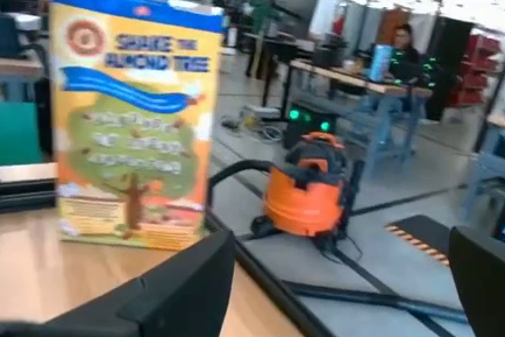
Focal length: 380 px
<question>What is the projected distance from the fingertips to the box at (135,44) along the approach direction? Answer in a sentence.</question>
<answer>In the pointing direction, the distance still to close between the jaws and the box at (135,44) is 38.6 centimetres.</answer>
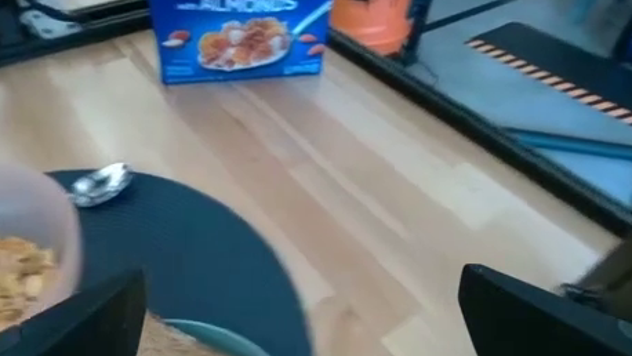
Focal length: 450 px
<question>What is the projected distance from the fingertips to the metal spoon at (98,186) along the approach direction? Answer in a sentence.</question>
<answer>In the pointing direction, the distance still to close between the jaws and the metal spoon at (98,186) is 28.4 centimetres.</answer>
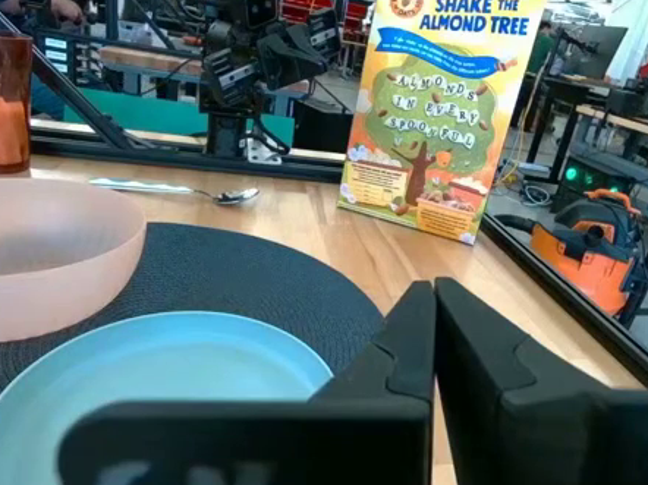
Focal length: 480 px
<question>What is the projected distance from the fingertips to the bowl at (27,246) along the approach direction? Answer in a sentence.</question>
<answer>In the pointing direction, the distance still to close between the jaws and the bowl at (27,246) is 26.4 centimetres.</answer>
